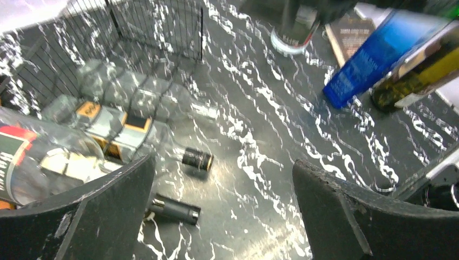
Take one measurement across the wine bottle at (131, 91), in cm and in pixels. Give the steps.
True span ≈ 29.7 cm
Edge pixels: (77, 75), (217, 117)
Apparent span = √((217 - 77)² + (117 - 75)²) = 146 px
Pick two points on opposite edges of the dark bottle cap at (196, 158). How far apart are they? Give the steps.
True span ≈ 4.7 cm
Edge pixels: (184, 154), (212, 164)
Apparent span = √((212 - 184)² + (164 - 154)²) = 30 px
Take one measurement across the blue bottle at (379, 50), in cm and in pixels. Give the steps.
True span ≈ 6.6 cm
Edge pixels: (369, 37), (394, 67)
Apparent span = √((394 - 369)² + (67 - 37)²) = 39 px
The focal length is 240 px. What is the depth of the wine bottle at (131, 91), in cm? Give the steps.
Distance = focal length × true span / apparent span = 240 × 29.7 / 146 = 48.8 cm
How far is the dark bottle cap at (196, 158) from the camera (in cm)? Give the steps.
Distance = focal length × true span / apparent span = 240 × 4.7 / 30 = 37.6 cm
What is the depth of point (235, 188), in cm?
43.3
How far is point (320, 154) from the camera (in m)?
0.480
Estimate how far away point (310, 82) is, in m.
0.546
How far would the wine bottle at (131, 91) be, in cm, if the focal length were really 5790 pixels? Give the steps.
Distance = focal length × true span / apparent span = 5790 × 29.7 / 146 = 1177.8 cm
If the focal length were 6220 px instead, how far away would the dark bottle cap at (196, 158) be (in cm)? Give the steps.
Distance = focal length × true span / apparent span = 6220 × 4.7 / 30 = 974.5 cm
